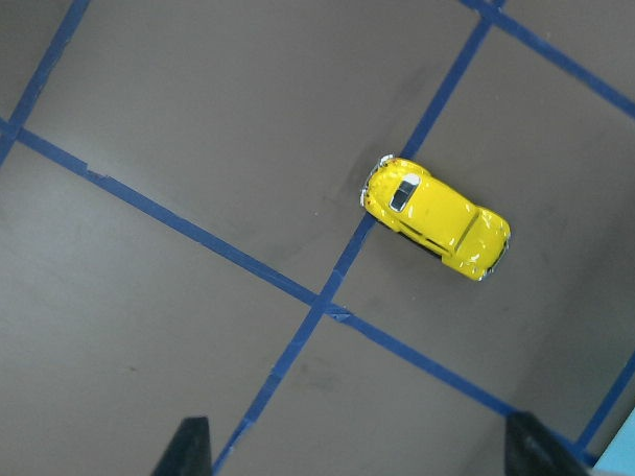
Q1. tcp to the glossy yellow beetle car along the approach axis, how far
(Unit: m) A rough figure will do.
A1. approx. 0.17 m

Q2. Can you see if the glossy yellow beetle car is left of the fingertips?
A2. no

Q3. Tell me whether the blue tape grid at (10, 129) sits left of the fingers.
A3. yes

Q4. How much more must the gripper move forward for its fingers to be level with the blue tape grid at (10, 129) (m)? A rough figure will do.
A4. approx. 0.18 m

